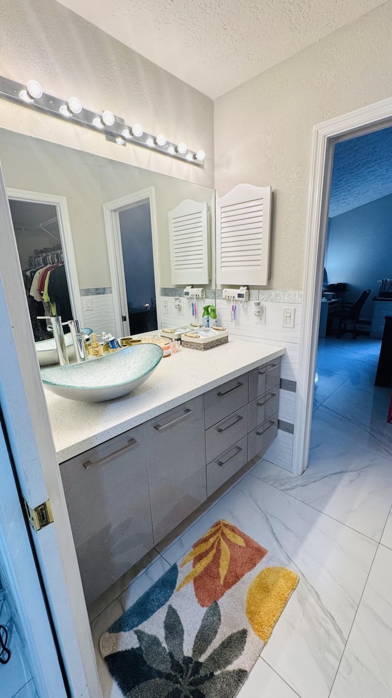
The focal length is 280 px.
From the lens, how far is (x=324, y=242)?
5.24ft

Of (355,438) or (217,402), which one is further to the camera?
(355,438)

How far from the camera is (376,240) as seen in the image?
237 inches

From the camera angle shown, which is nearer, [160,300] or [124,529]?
[124,529]

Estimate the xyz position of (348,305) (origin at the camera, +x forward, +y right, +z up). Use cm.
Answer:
(627, 338, 97)

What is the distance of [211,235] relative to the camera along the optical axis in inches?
79.5

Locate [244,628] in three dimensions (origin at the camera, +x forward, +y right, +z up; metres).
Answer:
(1.10, 0.19, -1.09)

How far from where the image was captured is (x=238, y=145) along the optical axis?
5.77 feet

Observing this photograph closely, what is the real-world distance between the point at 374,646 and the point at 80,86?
253 cm

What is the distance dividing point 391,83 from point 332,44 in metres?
0.36

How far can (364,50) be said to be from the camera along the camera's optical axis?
1256 millimetres

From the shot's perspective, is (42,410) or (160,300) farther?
(160,300)

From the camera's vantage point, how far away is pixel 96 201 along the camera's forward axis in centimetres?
140

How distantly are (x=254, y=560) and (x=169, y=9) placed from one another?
248 centimetres

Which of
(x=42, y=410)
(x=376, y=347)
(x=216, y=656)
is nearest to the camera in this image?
(x=42, y=410)

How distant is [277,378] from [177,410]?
891 millimetres

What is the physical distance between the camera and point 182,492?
50.4 inches

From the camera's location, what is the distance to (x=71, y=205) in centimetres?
132

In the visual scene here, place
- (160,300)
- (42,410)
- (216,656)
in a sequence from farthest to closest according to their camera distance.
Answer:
(160,300) > (216,656) > (42,410)

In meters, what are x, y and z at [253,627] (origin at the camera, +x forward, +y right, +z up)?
(1.10, 0.22, -1.09)

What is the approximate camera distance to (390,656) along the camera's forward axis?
102cm

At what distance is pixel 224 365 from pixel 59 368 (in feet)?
2.54

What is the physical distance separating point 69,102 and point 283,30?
104 cm
